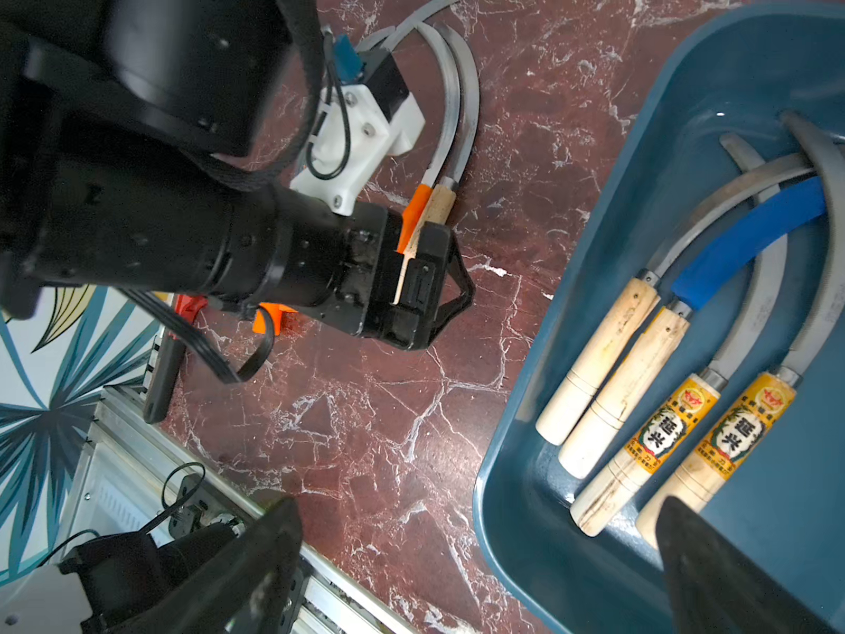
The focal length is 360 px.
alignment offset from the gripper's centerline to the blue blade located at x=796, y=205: Right: 20.6 centimeters / up: 4.2 centimeters.
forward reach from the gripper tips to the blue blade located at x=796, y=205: 17.4 centimeters.
